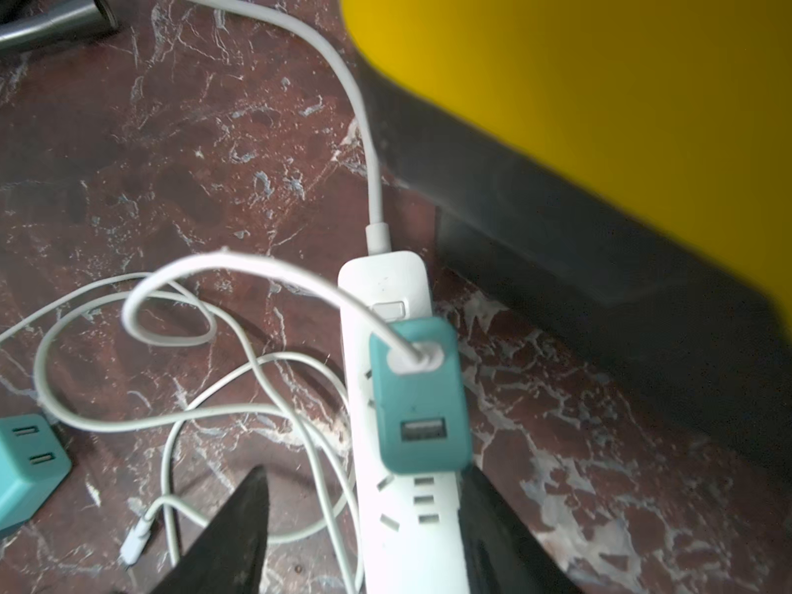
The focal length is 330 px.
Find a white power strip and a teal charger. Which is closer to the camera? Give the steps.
White power strip: pixel (401, 514), depth ≈ 13.2 cm
Teal charger: pixel (420, 401), depth ≈ 9.3 cm
Compare the depths: 9.3 < 13.2
Closer: teal charger
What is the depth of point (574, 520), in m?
0.14
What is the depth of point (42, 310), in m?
0.19
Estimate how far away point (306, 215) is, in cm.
18.8
